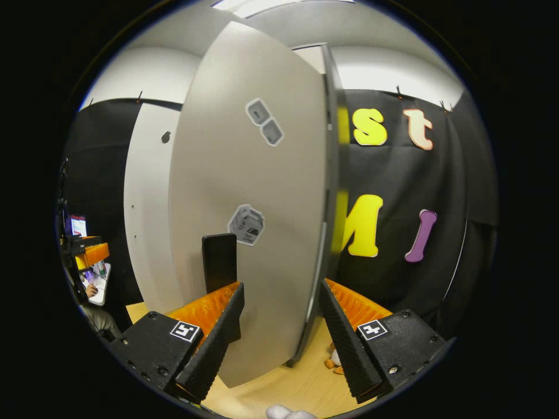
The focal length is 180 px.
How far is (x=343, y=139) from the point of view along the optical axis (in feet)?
1.077

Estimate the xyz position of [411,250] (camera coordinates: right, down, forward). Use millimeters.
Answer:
(660, 210, 651)

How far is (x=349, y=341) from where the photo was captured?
0.193 ft

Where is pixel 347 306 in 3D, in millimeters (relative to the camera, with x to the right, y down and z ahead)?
(48, 73, 95)

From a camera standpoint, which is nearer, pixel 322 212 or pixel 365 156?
pixel 322 212

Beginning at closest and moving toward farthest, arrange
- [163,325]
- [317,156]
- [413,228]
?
[163,325], [317,156], [413,228]

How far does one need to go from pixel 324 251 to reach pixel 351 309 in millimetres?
241

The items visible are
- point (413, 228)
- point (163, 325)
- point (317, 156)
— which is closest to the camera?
point (163, 325)

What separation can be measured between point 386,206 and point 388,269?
1.172 feet

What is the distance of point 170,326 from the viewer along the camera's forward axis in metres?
0.056

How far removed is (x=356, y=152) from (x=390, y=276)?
0.731 m

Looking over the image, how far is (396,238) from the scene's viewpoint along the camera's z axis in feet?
2.270

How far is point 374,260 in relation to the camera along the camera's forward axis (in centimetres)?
73.7

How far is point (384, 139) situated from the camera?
693 millimetres

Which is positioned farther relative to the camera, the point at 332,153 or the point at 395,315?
the point at 332,153

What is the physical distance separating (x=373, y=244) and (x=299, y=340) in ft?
1.952

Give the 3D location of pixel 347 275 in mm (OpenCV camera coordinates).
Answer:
(351, 376, 795)

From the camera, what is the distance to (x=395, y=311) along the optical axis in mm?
663

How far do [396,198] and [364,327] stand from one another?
81.7 centimetres

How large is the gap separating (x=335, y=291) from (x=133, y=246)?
60.1 cm

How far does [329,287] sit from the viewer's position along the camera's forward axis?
0.411 ft

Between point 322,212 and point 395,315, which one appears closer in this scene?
point 395,315

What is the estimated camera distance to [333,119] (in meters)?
0.290
